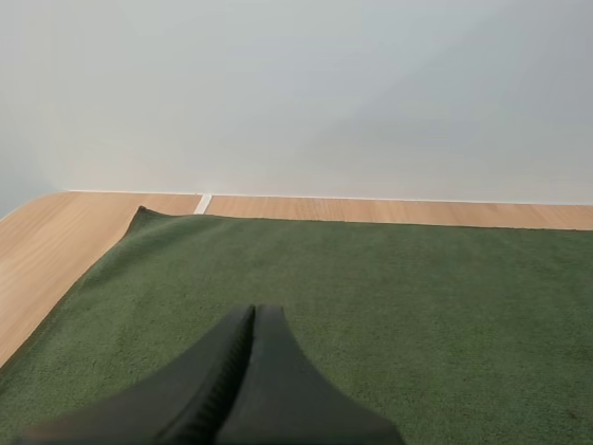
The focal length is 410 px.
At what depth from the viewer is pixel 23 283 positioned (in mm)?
362

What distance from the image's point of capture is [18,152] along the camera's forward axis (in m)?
0.50

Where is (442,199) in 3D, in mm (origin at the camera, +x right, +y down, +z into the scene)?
(173, -28, 484)

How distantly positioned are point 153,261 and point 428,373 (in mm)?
252

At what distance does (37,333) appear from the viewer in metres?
0.31

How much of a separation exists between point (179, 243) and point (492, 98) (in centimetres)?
35.1

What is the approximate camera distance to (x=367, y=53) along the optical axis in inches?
15.99

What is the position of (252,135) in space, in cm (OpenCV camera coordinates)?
(-5.0, -9.8, 46.3)

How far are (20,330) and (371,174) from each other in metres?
0.37

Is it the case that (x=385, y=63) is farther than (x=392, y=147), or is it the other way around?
(x=392, y=147)

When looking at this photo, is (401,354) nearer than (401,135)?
Yes

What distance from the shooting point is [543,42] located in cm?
38.8

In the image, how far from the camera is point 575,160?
44.7 centimetres

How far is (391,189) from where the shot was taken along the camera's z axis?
0.48 meters

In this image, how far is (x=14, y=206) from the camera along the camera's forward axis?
1.775ft

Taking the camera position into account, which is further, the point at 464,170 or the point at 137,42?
the point at 464,170

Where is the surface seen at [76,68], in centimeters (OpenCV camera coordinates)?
(-23.4, -16.5, 43.5)

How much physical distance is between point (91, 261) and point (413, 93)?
361 millimetres

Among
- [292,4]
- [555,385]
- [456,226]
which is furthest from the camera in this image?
[456,226]

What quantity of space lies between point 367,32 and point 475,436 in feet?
1.15

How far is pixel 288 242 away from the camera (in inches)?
15.97

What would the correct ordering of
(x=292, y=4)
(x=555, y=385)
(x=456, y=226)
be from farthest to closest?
(x=456, y=226)
(x=292, y=4)
(x=555, y=385)

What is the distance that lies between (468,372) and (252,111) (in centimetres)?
32.7
